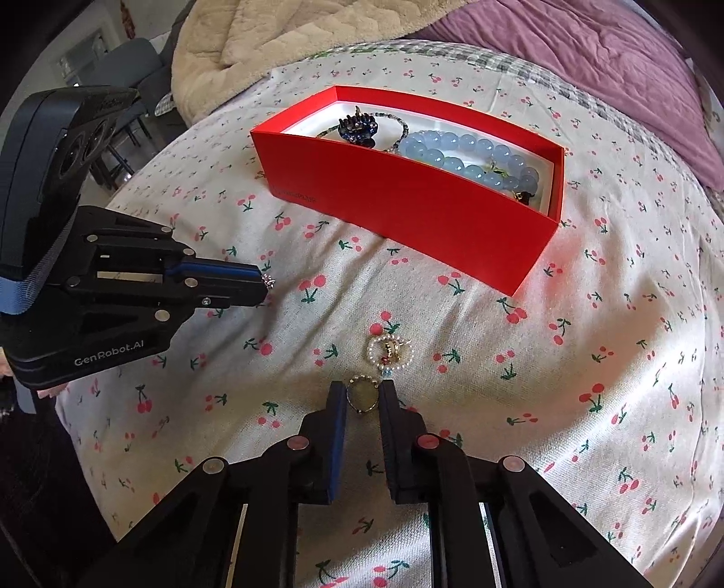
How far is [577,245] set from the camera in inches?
5.56

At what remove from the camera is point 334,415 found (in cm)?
9.0

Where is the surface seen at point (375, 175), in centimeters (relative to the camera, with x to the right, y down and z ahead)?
(0.6, -6.8, 12.1)

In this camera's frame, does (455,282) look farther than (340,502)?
Yes

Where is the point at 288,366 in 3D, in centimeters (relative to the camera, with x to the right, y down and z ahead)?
(-3.5, 2.3, 12.8)

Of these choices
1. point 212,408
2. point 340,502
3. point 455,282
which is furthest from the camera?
point 455,282

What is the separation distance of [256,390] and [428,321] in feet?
0.290

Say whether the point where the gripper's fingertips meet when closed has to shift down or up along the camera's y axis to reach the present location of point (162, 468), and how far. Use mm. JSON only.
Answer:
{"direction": "down", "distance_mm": 42}

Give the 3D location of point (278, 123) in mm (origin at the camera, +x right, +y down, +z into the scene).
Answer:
(-57, -130, 147)

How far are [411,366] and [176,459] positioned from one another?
0.128 m

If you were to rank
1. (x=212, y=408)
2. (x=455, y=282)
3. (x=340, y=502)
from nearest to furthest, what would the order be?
(x=340, y=502) < (x=212, y=408) < (x=455, y=282)

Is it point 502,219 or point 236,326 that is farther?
point 236,326

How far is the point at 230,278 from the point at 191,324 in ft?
0.140

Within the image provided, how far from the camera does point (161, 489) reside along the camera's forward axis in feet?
0.315

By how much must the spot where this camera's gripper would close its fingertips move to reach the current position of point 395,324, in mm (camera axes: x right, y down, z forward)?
(15, -33, 5)

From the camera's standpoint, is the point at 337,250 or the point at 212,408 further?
the point at 337,250

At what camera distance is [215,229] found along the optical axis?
0.561ft

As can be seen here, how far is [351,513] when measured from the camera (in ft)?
0.305

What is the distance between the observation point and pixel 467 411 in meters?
0.108

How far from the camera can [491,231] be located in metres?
0.109

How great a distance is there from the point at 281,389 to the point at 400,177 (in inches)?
4.38

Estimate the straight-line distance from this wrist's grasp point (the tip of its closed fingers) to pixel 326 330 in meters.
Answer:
0.036

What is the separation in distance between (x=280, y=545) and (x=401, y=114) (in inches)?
8.80

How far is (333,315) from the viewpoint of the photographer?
138 millimetres

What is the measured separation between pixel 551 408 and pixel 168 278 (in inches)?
7.38

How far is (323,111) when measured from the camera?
6.57 inches

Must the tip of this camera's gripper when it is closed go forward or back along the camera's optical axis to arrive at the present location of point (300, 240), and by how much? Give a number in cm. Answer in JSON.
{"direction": "forward", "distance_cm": 3.3}
